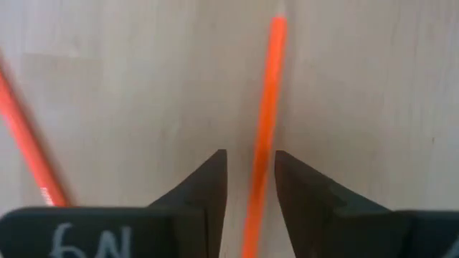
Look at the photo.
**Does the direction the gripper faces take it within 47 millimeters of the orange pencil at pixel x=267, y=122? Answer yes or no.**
Yes.

